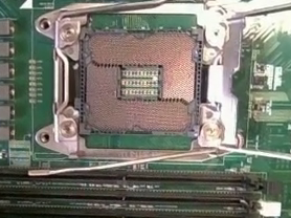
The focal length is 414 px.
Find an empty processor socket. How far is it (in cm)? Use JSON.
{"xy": [137, 84], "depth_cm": 20.2}
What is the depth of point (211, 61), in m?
0.197
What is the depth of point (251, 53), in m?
0.197
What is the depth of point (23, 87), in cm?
20.7
